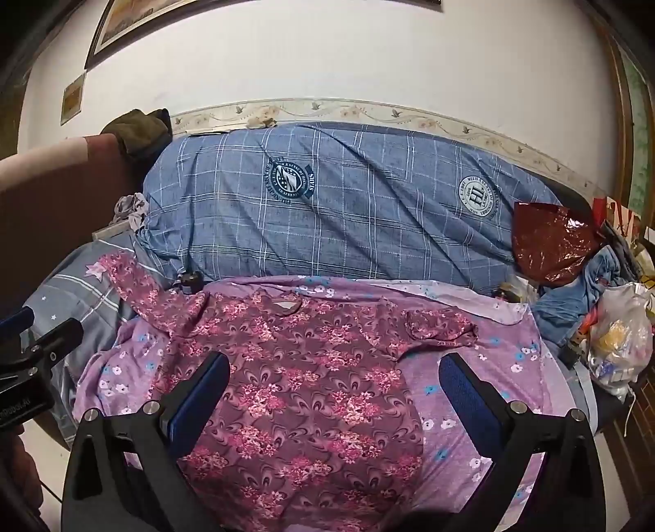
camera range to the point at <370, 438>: 29.6 cm
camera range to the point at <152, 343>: 40.6 cm
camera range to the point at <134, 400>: 29.0 cm
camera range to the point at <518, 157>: 76.6 cm
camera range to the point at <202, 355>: 40.1 cm
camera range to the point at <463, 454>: 25.6 cm
